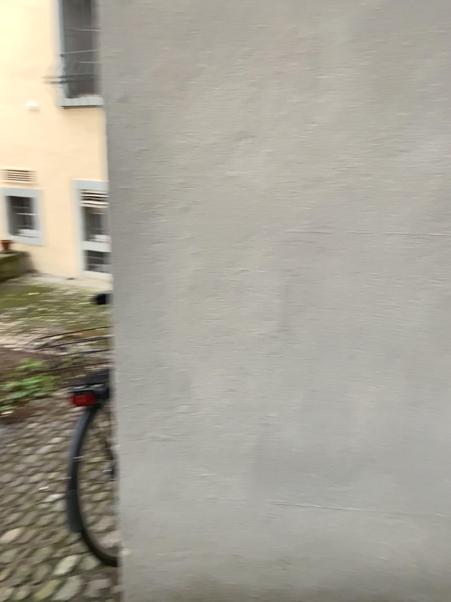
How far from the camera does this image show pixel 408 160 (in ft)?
4.09

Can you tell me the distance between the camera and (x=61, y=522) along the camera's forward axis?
2.25 metres

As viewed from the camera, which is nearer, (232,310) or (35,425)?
(232,310)

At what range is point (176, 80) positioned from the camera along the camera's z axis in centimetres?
126

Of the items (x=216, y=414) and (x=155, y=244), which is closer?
(x=155, y=244)

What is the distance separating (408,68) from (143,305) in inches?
36.0

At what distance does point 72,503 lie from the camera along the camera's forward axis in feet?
7.02

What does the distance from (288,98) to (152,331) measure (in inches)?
28.7

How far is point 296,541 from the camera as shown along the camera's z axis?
1.59 m

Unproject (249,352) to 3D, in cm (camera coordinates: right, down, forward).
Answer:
(7, 17, 144)

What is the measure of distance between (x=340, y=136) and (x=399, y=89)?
17cm

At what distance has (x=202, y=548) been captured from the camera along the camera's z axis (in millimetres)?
1645

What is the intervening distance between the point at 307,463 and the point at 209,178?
883 mm

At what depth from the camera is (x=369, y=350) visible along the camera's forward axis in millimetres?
1393

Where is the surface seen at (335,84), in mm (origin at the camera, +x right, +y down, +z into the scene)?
(271, -511, 1222)

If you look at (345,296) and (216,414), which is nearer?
(345,296)

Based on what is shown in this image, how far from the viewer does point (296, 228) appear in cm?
133

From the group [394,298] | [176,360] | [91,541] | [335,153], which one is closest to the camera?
[335,153]

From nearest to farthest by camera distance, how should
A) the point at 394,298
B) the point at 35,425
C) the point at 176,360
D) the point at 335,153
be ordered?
the point at 335,153
the point at 394,298
the point at 176,360
the point at 35,425

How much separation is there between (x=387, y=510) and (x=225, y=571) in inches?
22.5

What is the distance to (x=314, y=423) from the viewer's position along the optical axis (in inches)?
57.9

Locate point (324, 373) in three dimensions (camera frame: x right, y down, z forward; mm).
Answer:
(283, 226, 1427)

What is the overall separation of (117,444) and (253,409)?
518mm
